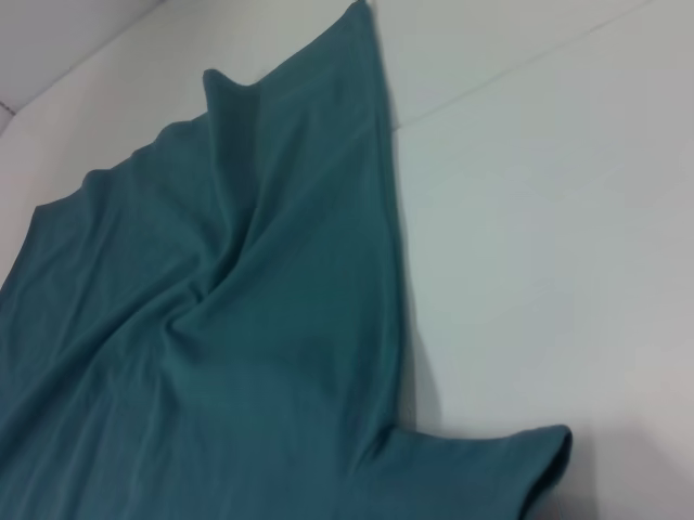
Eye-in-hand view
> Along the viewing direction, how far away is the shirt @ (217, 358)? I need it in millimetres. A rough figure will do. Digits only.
395
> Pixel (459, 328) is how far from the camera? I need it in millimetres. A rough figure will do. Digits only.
314
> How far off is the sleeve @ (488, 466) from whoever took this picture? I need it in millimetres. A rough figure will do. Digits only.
258
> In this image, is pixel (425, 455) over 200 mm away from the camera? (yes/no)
Yes
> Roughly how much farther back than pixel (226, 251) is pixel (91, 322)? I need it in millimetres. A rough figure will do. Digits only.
73
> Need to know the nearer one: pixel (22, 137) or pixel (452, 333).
pixel (452, 333)
